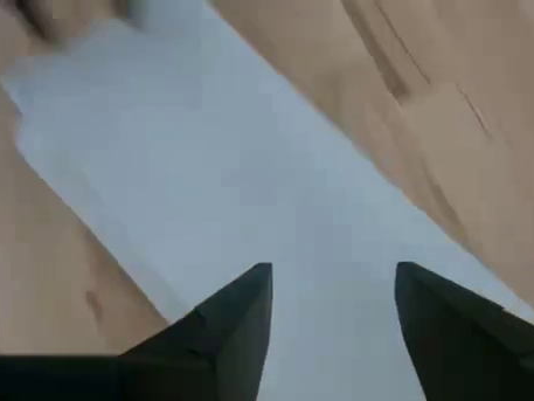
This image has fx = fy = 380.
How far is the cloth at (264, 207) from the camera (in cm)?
18.3
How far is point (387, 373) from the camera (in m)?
0.16
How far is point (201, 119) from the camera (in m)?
0.20
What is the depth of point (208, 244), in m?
0.18
